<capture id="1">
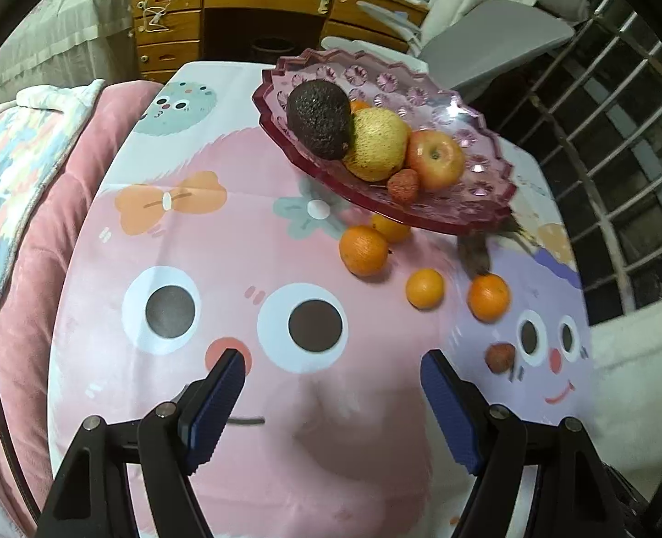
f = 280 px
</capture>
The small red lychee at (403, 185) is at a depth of 234 millimetres.
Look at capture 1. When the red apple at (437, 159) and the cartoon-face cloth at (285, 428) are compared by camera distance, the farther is the red apple.
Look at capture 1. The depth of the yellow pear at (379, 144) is 222 millimetres.
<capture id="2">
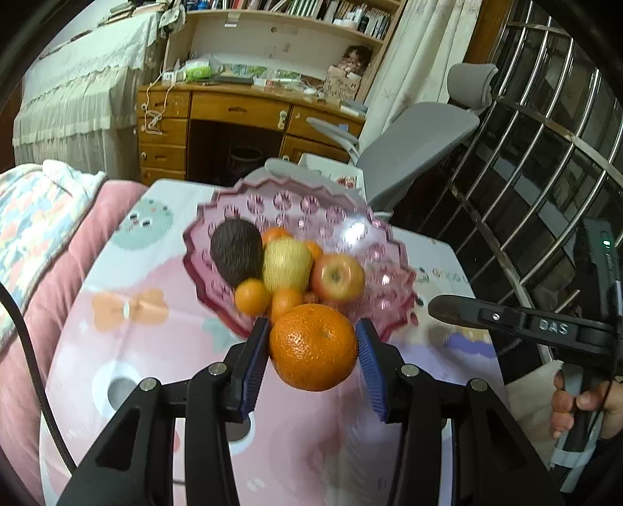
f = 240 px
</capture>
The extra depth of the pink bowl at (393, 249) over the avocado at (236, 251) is 99 millimetres.
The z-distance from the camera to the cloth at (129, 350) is 190 millimetres.
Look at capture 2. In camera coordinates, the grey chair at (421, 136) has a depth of 543 millimetres.
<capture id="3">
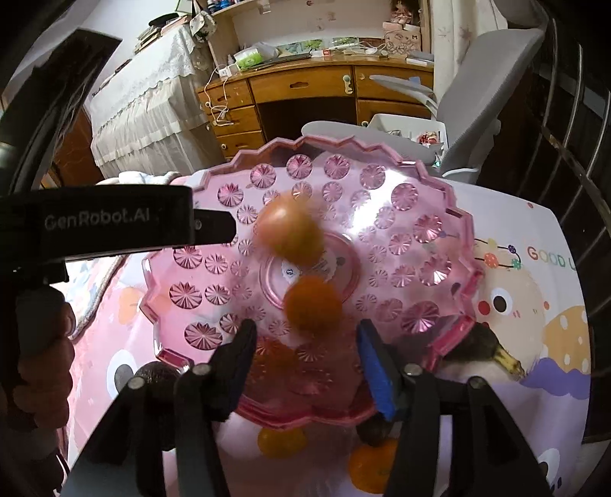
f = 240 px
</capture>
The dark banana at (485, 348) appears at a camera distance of 134 millimetres.
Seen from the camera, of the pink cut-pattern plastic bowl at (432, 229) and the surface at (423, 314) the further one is the pink cut-pattern plastic bowl at (432, 229).
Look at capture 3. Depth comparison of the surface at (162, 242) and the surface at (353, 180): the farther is the surface at (353, 180).
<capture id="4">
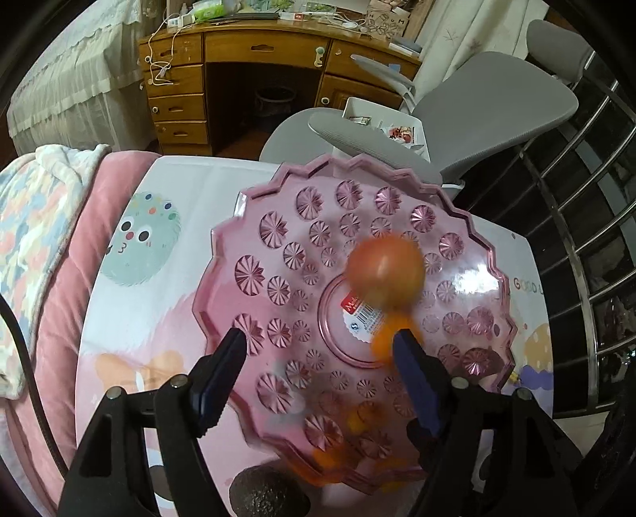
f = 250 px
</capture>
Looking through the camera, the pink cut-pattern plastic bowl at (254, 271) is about 184 millimetres away.
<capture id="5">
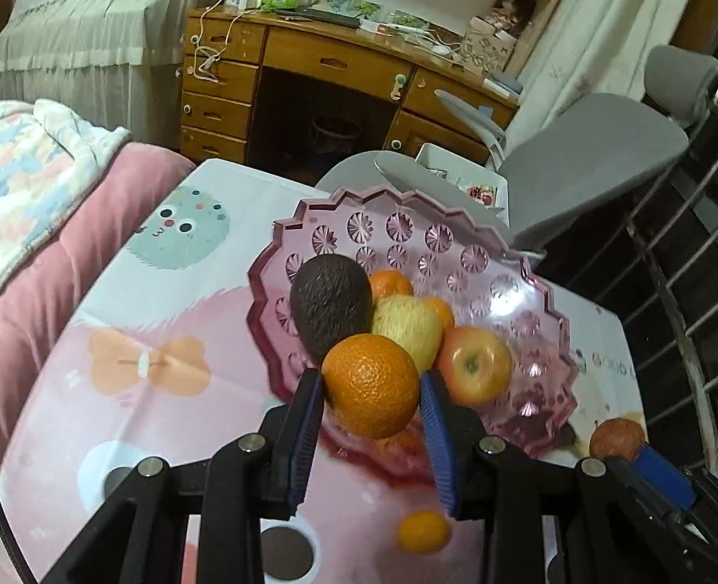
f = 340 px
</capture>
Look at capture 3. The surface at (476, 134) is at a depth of 286 millimetres.
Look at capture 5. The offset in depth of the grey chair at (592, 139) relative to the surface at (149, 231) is 223 millimetres.
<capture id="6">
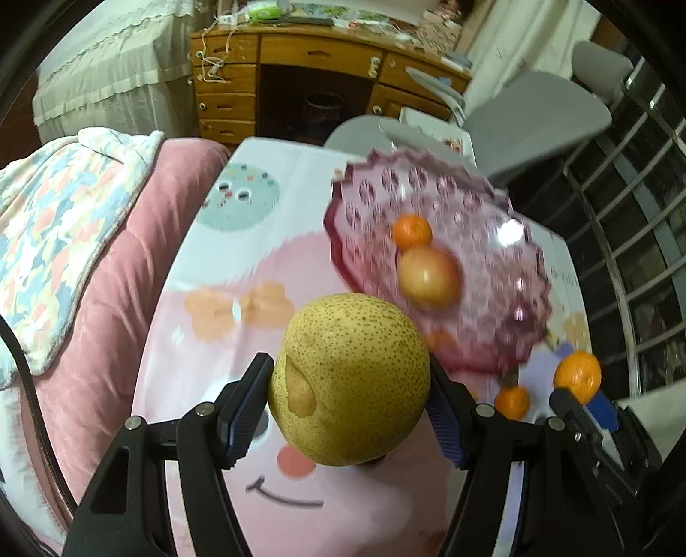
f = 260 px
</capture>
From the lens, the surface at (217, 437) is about 66 millimetres away.
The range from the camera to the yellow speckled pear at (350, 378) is 80 millimetres.
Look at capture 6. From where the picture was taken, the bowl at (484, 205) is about 313 millimetres away.
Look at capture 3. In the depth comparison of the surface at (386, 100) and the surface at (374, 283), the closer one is the surface at (374, 283).
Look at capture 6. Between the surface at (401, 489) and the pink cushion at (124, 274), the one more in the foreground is the surface at (401, 489).
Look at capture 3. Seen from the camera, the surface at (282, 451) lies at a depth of 123 millimetres.
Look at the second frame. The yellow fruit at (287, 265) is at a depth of 244 millimetres.
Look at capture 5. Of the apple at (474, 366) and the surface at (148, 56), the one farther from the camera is the surface at (148, 56).
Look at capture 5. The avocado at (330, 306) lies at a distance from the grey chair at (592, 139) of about 656 millimetres.
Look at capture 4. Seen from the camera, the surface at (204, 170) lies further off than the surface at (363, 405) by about 96 millimetres.
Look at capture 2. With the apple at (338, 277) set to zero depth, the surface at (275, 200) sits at 87 millimetres.
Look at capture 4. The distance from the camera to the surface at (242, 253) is 175 millimetres.
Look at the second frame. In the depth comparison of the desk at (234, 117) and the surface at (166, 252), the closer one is the surface at (166, 252).
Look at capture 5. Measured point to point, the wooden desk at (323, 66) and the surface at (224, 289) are 960 millimetres apart.
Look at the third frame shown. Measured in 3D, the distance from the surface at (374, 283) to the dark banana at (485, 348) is 115 millimetres.
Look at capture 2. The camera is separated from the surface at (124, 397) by 155 millimetres.
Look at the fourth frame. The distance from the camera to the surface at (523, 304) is 284 millimetres.
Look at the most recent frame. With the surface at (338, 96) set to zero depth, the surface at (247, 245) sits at -953 millimetres.
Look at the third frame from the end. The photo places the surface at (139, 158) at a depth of 414 millimetres.
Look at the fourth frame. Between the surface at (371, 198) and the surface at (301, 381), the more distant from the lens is the surface at (371, 198).
